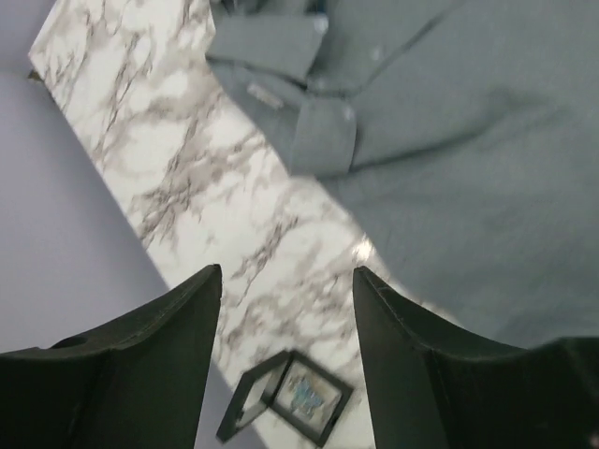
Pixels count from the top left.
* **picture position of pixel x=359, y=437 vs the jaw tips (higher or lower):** lower
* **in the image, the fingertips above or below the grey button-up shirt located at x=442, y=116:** below
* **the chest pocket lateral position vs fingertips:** 0.065 m right
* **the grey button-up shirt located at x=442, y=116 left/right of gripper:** right
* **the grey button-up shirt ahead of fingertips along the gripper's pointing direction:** 0.153 m
